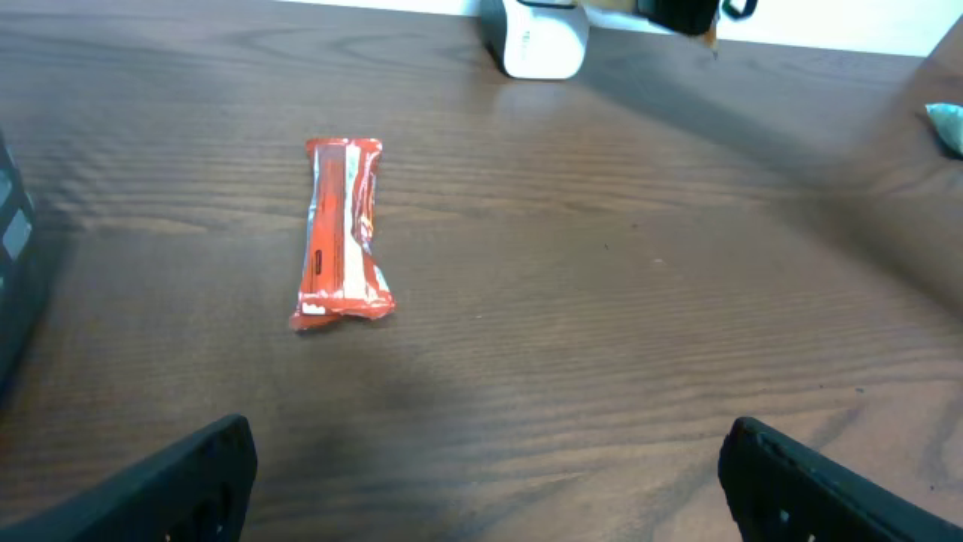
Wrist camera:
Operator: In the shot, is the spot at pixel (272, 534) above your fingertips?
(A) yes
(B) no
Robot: B
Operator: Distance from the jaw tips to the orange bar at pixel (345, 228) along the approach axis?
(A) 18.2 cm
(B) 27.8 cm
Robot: A
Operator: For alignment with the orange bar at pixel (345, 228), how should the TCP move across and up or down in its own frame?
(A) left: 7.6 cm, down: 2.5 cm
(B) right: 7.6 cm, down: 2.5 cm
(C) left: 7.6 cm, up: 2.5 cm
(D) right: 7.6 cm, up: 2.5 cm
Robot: A
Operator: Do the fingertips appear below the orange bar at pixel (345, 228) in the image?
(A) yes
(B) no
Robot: A
